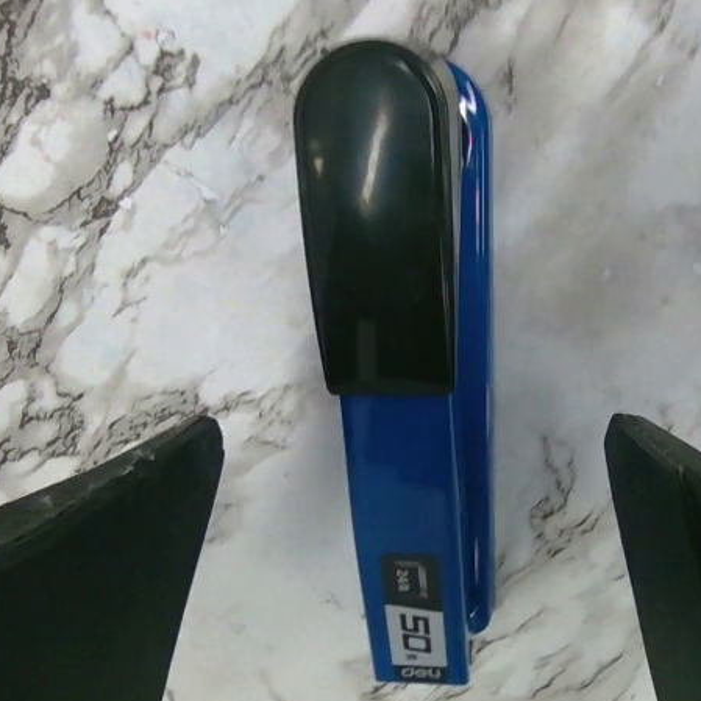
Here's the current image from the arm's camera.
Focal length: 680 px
The TCP must translate sideways to align with the stapler at column 391, row 127, by 2 mm to the left.
